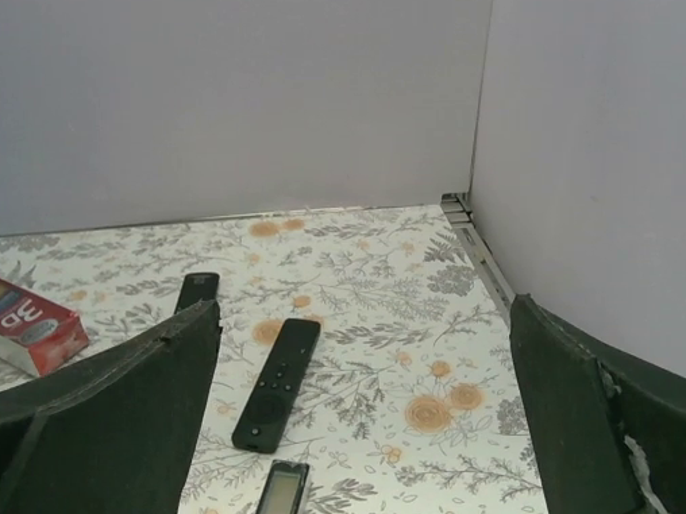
With respect to the gripper, is the remote control at pixel <258, 431> located on the left or on the right? -> Left.
The remote control at pixel <258, 431> — depth, in cm? Roughly is fine. Write numbers in words. -> Forty-three centimetres.
